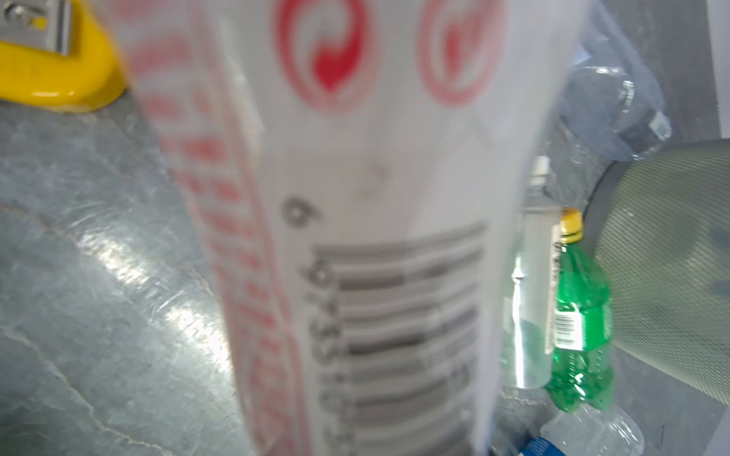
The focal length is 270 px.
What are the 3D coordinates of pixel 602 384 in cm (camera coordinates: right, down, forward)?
(19.5, 12.0, 22.0)

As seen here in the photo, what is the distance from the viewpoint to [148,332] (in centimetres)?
14.6

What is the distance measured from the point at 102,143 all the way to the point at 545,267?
24.9cm

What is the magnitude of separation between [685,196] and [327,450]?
0.324 m

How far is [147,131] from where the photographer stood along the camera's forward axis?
134 mm

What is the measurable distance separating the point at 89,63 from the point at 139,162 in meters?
0.041

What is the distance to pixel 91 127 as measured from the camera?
0.126 metres

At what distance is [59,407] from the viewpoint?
5.37 inches

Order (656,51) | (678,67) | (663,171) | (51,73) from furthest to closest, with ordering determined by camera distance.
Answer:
1. (678,67)
2. (656,51)
3. (663,171)
4. (51,73)

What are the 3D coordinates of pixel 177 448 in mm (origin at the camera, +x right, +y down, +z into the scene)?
(-107, 117, 159)

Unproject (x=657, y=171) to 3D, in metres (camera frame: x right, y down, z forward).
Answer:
(0.270, -0.049, 0.244)

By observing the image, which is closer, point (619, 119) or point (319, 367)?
point (319, 367)

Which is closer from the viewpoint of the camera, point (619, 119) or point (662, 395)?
point (619, 119)

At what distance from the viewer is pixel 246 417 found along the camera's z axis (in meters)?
0.169

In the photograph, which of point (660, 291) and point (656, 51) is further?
point (656, 51)

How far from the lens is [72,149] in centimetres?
12.5

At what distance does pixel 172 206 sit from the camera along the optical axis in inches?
5.59

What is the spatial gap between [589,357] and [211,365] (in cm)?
26.8

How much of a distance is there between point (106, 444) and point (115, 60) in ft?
0.575

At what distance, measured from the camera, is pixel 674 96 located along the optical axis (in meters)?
0.314

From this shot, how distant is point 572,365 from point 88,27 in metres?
0.341

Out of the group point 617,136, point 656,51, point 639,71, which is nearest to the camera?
point 639,71

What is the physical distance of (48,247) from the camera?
0.127 m
